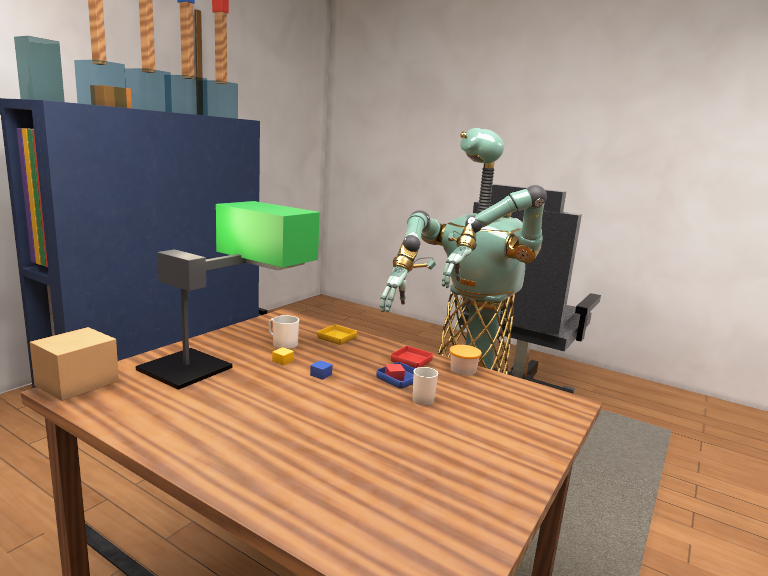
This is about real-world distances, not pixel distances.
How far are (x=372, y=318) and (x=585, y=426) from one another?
312.4 centimetres

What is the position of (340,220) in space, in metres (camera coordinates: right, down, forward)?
(-0.394, -0.612, 4.821)

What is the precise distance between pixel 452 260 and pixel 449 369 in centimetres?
37.2

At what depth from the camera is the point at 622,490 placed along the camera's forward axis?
241.0 centimetres

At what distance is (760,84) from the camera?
3.034 metres

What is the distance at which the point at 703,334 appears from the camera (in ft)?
11.243

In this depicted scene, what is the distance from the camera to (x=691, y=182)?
3.304 metres

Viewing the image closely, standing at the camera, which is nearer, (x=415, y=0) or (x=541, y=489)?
(x=541, y=489)

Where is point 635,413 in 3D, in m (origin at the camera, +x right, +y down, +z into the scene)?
(1.497, 0.747, 3.165)

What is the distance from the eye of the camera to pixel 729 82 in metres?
3.108

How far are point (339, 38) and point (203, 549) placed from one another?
3979 millimetres

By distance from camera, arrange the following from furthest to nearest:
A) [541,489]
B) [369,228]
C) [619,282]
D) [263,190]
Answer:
[369,228]
[263,190]
[619,282]
[541,489]

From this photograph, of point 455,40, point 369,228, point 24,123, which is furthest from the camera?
point 369,228

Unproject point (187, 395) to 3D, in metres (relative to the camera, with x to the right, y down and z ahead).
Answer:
(-0.545, 0.298, 1.474)

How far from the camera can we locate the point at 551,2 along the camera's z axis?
3539mm

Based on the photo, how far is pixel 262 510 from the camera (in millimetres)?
1047

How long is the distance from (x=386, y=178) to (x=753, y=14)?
2.613 metres

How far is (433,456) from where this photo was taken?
127.0 cm

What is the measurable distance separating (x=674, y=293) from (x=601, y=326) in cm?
51.8

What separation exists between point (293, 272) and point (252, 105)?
1455mm

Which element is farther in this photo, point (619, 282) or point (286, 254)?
point (619, 282)

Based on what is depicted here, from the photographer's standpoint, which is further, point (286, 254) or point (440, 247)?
point (440, 247)

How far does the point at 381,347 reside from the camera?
1.916 m
